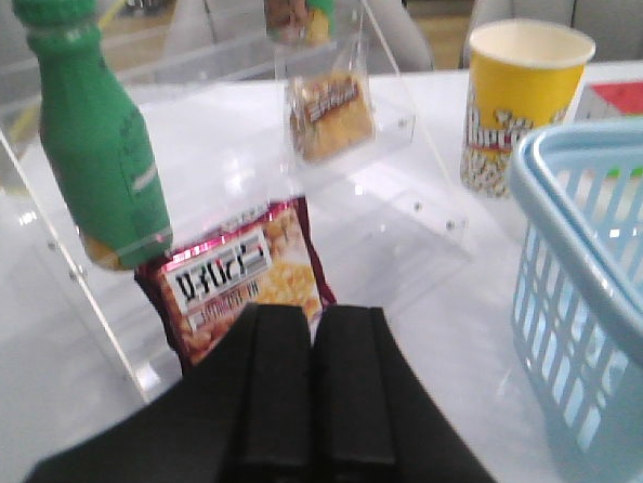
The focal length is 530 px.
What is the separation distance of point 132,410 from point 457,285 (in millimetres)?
313

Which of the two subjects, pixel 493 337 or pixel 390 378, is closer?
pixel 390 378

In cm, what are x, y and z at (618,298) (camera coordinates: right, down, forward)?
(14.3, 2.7, 26.0)

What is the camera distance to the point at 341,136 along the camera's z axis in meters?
0.485

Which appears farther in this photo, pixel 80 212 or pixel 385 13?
pixel 385 13

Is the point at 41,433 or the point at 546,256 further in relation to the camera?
the point at 41,433

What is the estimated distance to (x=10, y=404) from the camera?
43.2cm

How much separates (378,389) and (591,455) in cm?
33.5

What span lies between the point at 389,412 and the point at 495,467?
0.356m

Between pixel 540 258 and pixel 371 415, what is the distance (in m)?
0.338

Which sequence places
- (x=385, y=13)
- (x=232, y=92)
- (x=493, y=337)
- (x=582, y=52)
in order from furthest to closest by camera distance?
(x=385, y=13), (x=232, y=92), (x=582, y=52), (x=493, y=337)

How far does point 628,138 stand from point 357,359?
1.239ft

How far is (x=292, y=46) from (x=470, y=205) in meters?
0.276

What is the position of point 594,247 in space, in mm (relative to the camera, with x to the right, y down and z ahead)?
(145, 3, 287)

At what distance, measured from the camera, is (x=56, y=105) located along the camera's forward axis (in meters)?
0.315

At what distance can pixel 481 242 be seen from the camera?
0.571 m

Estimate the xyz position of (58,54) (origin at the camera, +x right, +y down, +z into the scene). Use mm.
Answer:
(-147, -105, 295)

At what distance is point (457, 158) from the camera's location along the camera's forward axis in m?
0.694

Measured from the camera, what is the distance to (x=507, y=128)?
55.5 centimetres

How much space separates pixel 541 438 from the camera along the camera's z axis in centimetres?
40.6

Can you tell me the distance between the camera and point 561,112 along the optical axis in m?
0.547

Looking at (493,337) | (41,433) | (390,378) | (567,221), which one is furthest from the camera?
(493,337)

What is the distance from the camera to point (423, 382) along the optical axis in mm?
443
